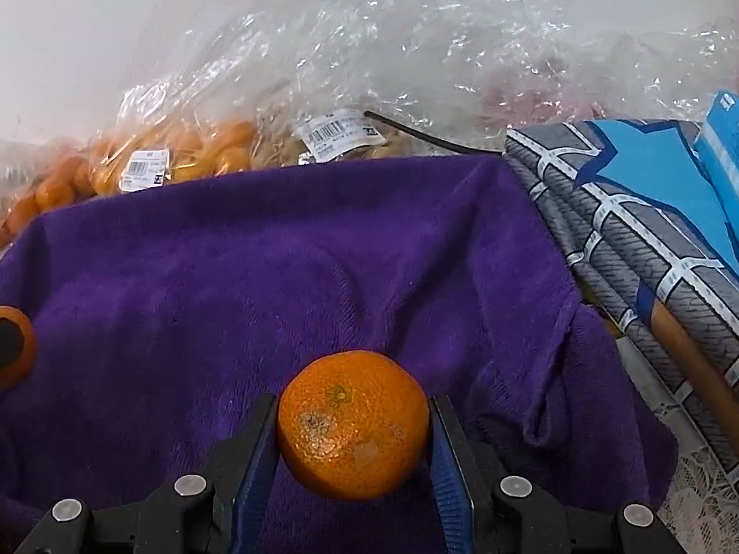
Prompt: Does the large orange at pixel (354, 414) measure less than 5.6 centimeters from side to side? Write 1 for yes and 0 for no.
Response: 1

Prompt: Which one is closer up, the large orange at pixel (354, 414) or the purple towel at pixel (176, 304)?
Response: the large orange

